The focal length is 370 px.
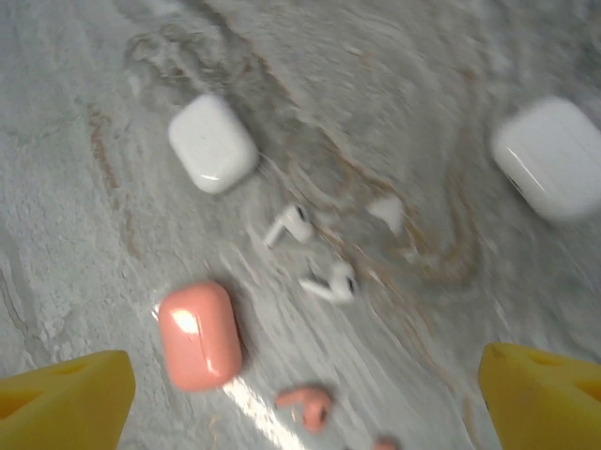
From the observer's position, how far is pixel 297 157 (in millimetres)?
227

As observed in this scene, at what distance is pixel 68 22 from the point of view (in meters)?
0.286

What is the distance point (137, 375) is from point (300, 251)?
5.17 inches

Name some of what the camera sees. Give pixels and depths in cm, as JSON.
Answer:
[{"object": "earbuds", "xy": [286, 225], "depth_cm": 21.3}]

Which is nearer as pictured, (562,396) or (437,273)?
(562,396)

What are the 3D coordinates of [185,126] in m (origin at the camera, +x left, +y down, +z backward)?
(0.071, -0.061, -0.225)

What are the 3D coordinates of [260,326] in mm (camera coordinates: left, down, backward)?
(24, 60, -217)

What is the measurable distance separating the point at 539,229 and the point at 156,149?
23.9 cm

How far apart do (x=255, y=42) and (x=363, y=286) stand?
175 mm

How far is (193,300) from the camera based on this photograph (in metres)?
0.207

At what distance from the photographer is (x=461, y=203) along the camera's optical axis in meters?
0.201

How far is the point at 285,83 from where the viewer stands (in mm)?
235

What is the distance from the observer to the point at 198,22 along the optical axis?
0.845ft

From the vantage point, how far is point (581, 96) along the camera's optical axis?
0.195 metres

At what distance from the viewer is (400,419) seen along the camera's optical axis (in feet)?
0.632

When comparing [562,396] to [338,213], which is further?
[338,213]

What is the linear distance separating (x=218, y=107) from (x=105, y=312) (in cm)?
15.4

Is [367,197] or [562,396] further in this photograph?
[367,197]
